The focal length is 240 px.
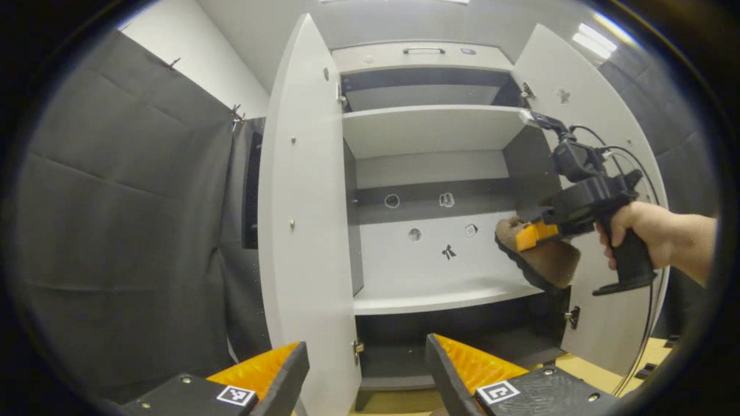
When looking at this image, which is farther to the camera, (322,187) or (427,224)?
(427,224)

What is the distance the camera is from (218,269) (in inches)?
38.17

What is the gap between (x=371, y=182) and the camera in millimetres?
731

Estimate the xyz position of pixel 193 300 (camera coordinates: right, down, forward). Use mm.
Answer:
(-799, 461, 764)

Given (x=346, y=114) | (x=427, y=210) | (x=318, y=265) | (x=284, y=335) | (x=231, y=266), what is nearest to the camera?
(x=284, y=335)

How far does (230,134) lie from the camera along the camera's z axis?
125.6 cm

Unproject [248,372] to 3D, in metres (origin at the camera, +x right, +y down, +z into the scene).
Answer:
(-0.063, 0.096, 0.081)

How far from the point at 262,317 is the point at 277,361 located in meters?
1.090

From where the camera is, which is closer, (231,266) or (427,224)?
(427,224)

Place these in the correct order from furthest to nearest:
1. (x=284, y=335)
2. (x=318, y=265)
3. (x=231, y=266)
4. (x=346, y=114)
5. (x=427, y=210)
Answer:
(x=231, y=266) > (x=427, y=210) > (x=346, y=114) > (x=318, y=265) > (x=284, y=335)

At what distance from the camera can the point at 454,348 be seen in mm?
113

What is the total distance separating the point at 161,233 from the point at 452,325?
1158 mm

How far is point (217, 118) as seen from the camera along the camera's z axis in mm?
1141

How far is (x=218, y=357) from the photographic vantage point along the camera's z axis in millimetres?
738

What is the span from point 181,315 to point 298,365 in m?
1.033

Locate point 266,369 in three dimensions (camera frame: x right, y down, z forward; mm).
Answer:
(-56, 99, 90)

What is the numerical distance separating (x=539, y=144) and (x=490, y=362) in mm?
599

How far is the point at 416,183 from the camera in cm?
71.1

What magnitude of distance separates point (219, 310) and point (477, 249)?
116.9 cm

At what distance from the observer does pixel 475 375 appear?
7.9 centimetres

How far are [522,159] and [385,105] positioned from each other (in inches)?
18.85

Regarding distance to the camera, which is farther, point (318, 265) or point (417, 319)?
point (417, 319)

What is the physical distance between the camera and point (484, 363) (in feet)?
0.289
